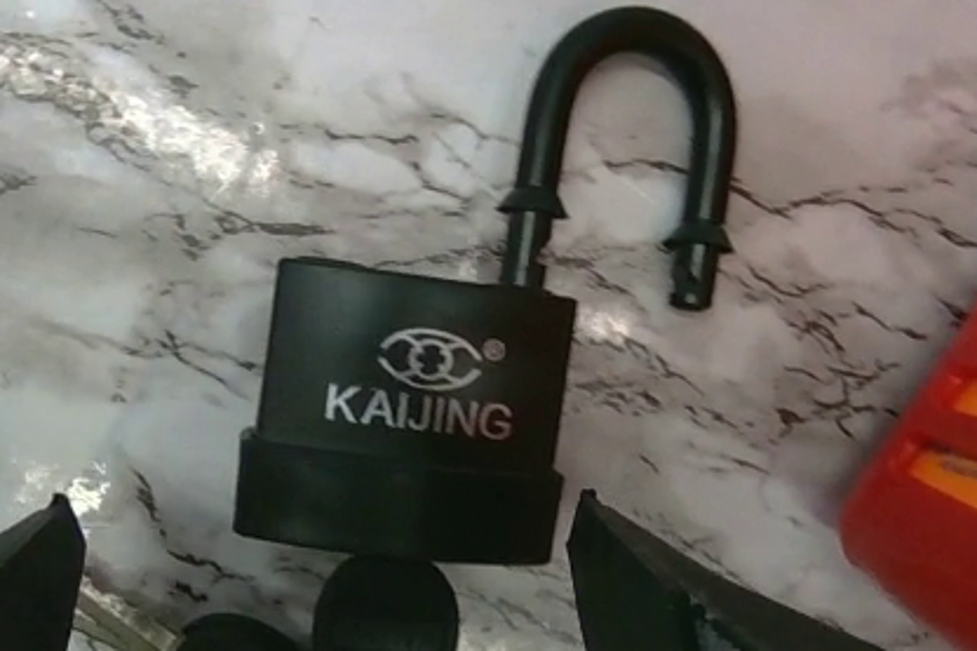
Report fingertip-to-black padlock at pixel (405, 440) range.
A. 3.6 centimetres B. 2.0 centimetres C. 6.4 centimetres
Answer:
B
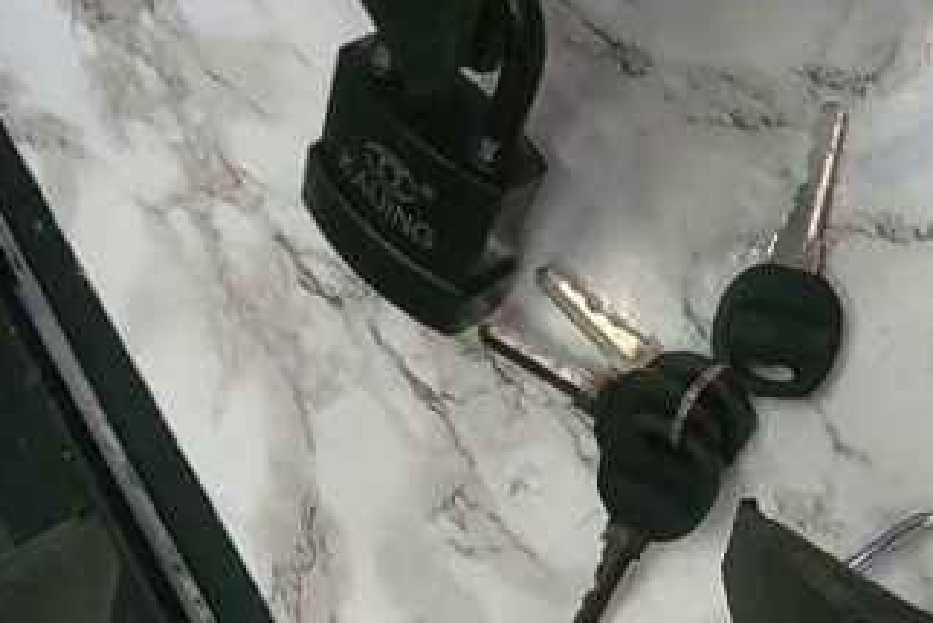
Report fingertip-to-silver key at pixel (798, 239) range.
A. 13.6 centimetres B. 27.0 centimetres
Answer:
A
